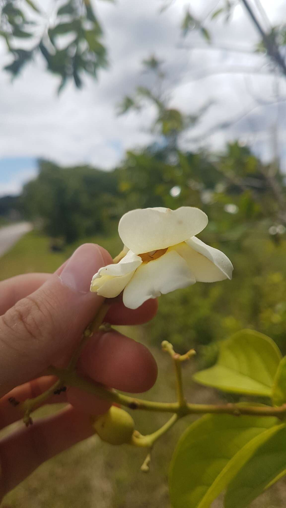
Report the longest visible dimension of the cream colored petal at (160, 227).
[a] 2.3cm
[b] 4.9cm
[a] 2.3cm
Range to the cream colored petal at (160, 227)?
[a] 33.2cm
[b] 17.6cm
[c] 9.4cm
[c] 9.4cm
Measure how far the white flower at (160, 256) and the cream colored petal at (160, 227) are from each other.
1.1cm.
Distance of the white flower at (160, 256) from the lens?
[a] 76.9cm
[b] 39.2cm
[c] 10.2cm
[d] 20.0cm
[c] 10.2cm
